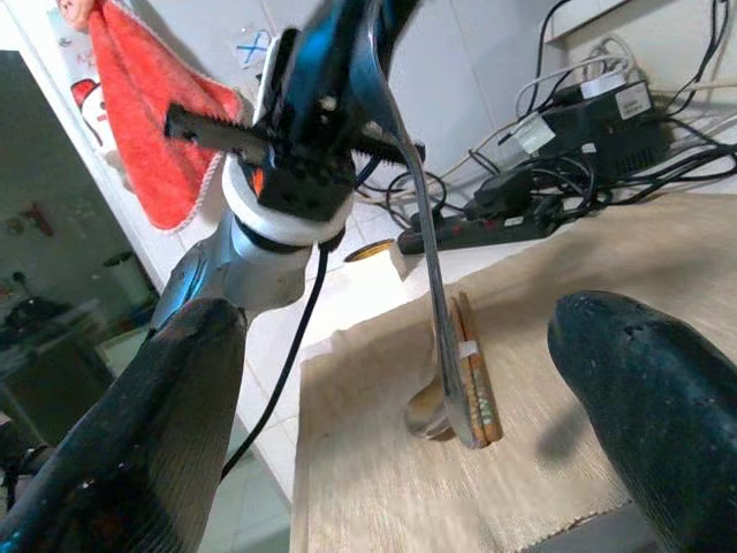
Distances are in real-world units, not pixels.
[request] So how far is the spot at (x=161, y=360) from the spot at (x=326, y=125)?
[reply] Approximately 5.8 inches.
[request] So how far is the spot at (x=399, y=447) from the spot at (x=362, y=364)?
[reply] Approximately 5.5 inches.
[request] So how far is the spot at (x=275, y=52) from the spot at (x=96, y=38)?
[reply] Approximately 23.1 inches.
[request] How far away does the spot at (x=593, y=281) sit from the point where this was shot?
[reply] About 14.9 inches.
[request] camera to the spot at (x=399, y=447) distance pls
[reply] 11.3 inches.
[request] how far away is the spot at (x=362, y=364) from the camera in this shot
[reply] The spot at (x=362, y=364) sits about 16.6 inches away.
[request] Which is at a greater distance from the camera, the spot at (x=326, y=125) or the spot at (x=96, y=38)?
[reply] I think the spot at (x=96, y=38).
